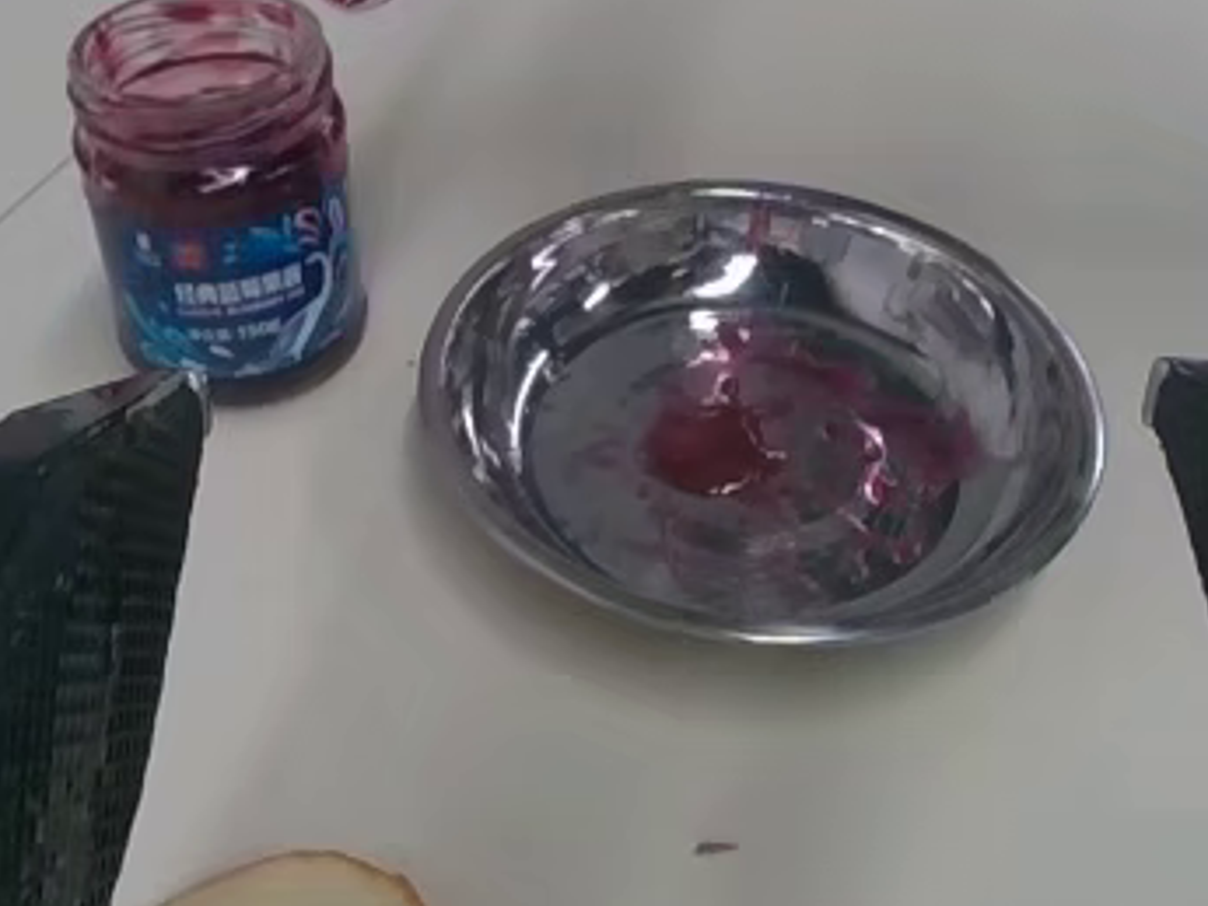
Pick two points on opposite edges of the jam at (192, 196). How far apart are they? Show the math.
Actual span ~ 5.1 cm
Opposite edges: (91, 207), (345, 181)
Span in the image = sqrt((345 - 91)**2 + (207 - 181)**2) = 255 px
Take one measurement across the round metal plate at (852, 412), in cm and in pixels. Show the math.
Actual span ~ 13.4 cm
Opposite edges: (421, 412), (1097, 412)
Span in the image = 1097 - 421 = 676 px
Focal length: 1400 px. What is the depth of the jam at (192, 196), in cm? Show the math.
Depth = focal length * actual span / span in the image = 1400 * 5.1 / 255 = 28.0 cm
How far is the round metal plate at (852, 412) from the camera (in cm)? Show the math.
Depth = focal length * actual span / span in the image = 1400 * 13.4 / 676 = 27.8 cm
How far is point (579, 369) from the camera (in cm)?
31.1
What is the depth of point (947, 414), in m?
0.301
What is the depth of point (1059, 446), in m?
0.274
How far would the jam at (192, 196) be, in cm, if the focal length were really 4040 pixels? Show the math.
Depth = focal length * actual span / span in the image = 4040 * 5.1 / 255 = 80.8 cm
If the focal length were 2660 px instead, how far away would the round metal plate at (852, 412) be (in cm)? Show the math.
Depth = focal length * actual span / span in the image = 2660 * 13.4 / 676 = 52.7 cm
